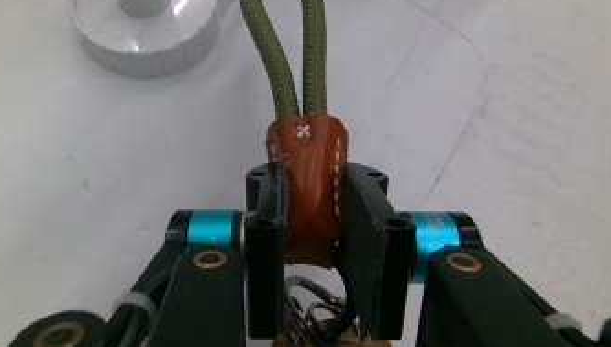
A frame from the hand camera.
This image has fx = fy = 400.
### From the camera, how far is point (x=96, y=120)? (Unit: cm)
15.0

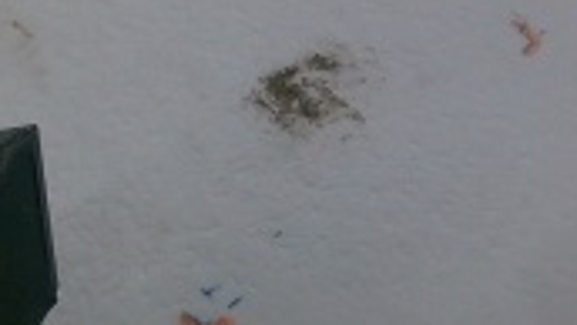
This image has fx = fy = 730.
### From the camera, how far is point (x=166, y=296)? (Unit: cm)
13.3

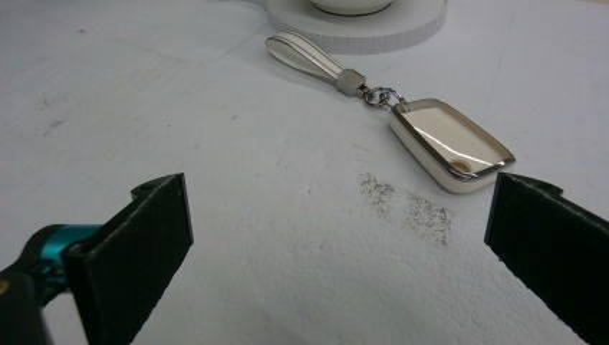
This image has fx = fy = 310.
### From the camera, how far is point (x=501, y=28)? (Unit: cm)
26.7

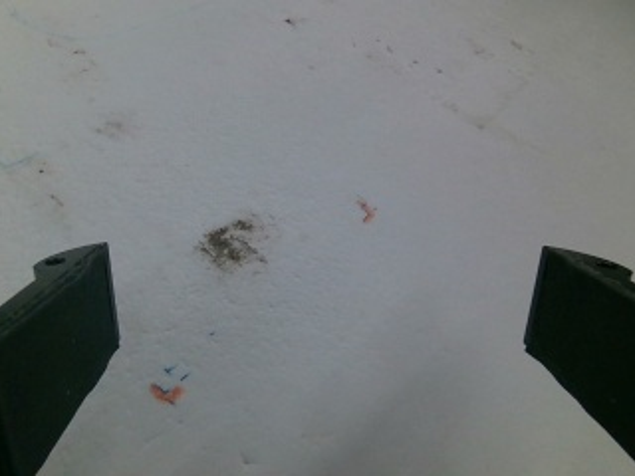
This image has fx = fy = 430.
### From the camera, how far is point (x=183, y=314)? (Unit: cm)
13.4

